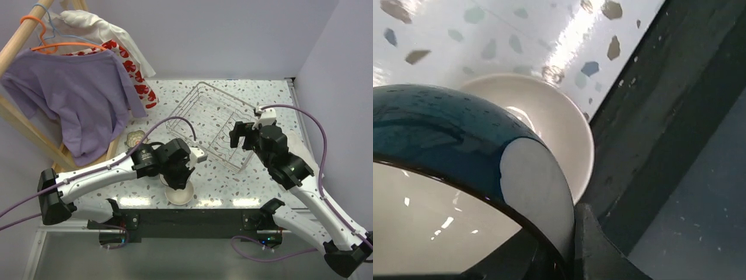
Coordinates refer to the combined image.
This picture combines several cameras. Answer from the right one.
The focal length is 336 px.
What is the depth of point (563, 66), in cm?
27.6
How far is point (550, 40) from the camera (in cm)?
26.7
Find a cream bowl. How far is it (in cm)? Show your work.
Location: (558, 125)
Endpoints: (495, 73), (591, 170)
Apparent size = √((591 - 495)² + (170 - 73)²) = 136 px
True size ≈ 9.5 cm
Depth = focal length · true size / apparent size = 336 · 9.5 / 136 = 23.5 cm
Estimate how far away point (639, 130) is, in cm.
30.8
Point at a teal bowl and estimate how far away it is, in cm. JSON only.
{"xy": [416, 125], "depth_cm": 8.5}
